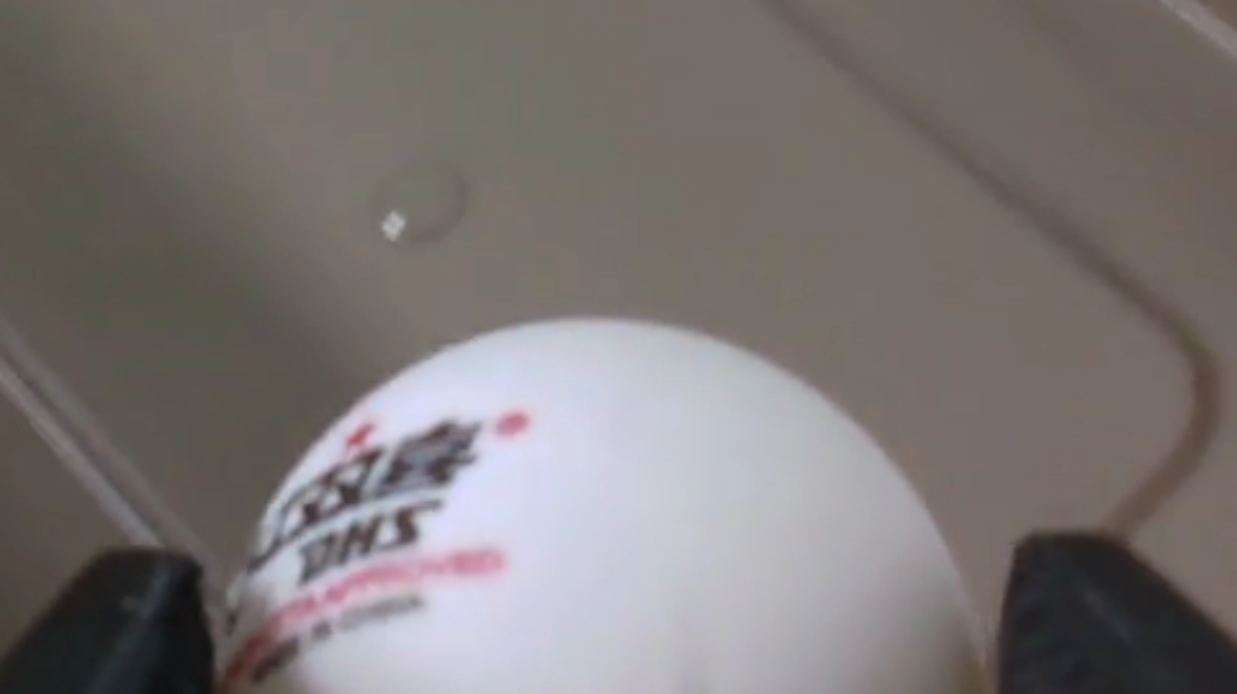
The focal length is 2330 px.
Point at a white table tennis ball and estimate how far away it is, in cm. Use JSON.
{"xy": [605, 685], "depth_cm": 10.0}
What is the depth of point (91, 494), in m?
0.27
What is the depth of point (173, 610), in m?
0.11
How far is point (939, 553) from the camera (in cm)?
11.4
